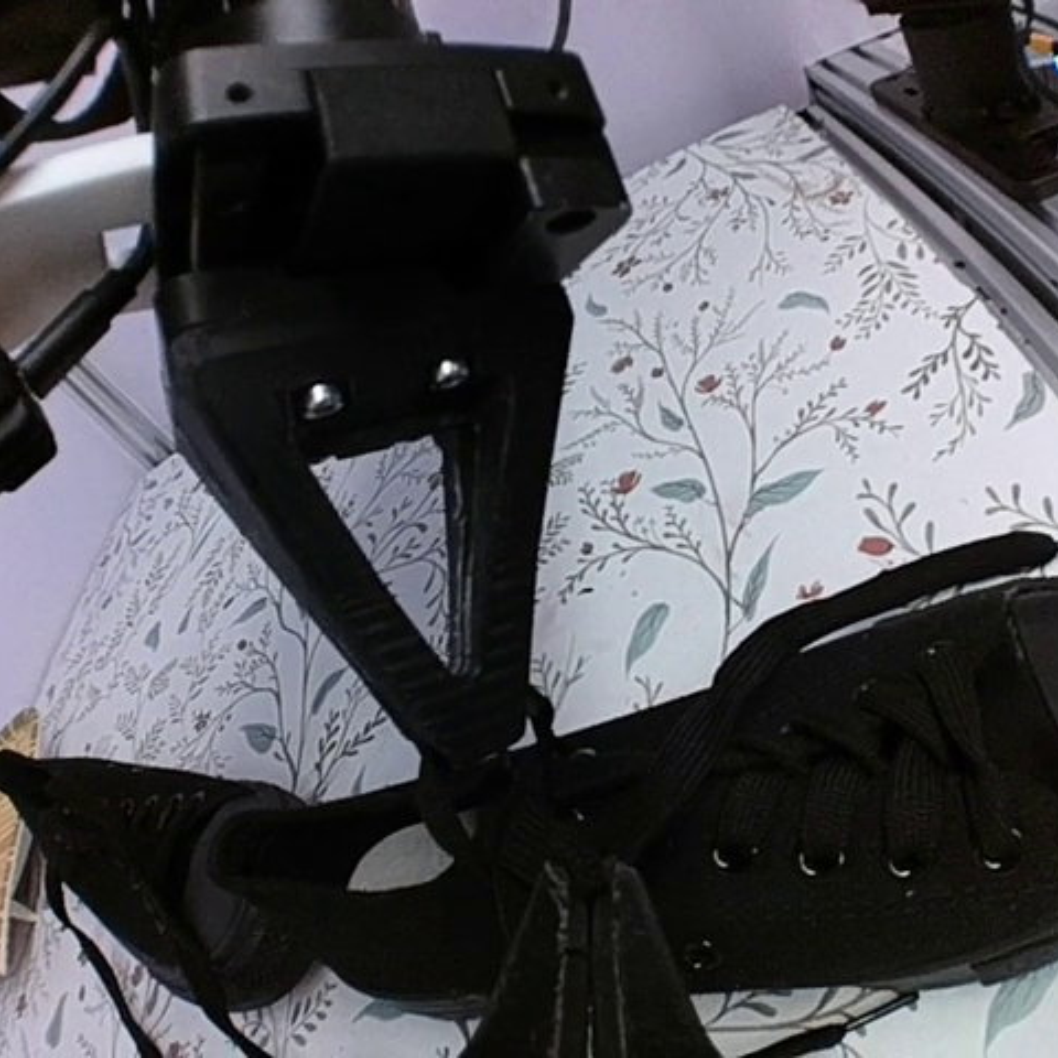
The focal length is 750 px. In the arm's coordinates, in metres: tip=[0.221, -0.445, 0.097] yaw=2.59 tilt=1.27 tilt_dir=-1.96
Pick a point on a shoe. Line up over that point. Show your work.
Shoe: at (122, 832)
Spot straight below the gripper: (717, 955)
Error right in the picture ≈ -0.218 m
Error up in the picture ≈ 0.047 m
Picture right, in the arm's axes = (cos(yaw), sin(yaw)) = (cos(2.59), sin(2.59)) = (-0.852, 0.524)
Picture up, in the arm's axes = (-sin(yaw), cos(yaw)) = (-0.524, -0.852)
Move = error right · picture right + error up · picture up = -0.218 · (-0.852, 0.524) + 0.047 · (-0.524, -0.852) = (0.161, -0.154) m
Target = tip + move = (0.221, -0.445) + (0.161, -0.154) = (0.382, -0.599) m
Length of the move = √(0.161² + (-0.154)²) = 0.223 m
Lined up before the move (within 0.02 m)? 0.223 ≥ 0.02, so no
